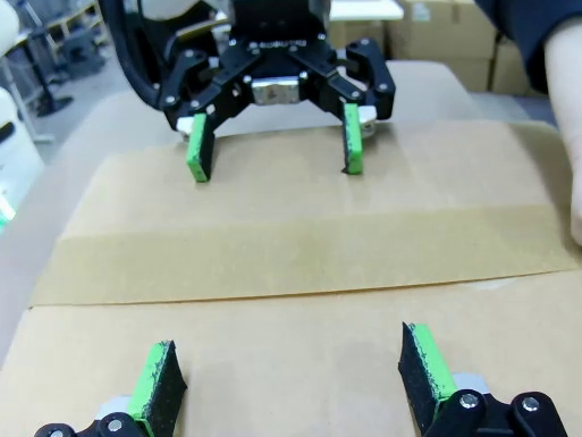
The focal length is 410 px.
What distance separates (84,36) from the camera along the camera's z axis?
10.896 feet

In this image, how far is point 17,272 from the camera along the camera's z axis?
0.36 meters

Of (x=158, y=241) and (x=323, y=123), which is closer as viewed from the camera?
(x=158, y=241)

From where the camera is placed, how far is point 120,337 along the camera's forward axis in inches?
6.48

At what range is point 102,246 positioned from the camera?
0.21 m

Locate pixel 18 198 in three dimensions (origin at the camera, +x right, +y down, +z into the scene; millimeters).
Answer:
(-452, -41, 588)

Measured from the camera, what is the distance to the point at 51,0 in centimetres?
369.4

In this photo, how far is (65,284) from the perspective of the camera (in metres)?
0.19

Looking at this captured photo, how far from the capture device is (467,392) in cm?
9.4

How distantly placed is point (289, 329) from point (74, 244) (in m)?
0.14

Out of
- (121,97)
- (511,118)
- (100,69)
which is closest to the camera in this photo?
(121,97)

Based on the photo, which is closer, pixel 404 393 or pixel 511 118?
pixel 404 393

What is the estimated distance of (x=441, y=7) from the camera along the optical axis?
82.62 inches

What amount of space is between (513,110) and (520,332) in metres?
2.62

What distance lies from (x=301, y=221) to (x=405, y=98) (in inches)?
15.91

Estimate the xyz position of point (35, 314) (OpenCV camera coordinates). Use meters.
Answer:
(-0.128, 0.047, 0.177)

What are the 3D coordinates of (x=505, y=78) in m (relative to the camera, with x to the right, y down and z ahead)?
(1.423, -0.942, 2.402)

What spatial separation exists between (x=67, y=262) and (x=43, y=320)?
40 millimetres

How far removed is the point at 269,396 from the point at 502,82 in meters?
2.85

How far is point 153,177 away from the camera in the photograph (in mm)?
257

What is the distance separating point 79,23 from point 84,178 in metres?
4.28

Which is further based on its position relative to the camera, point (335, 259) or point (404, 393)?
point (335, 259)

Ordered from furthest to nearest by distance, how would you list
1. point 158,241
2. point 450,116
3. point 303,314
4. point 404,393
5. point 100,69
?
point 100,69 > point 450,116 > point 158,241 > point 303,314 > point 404,393
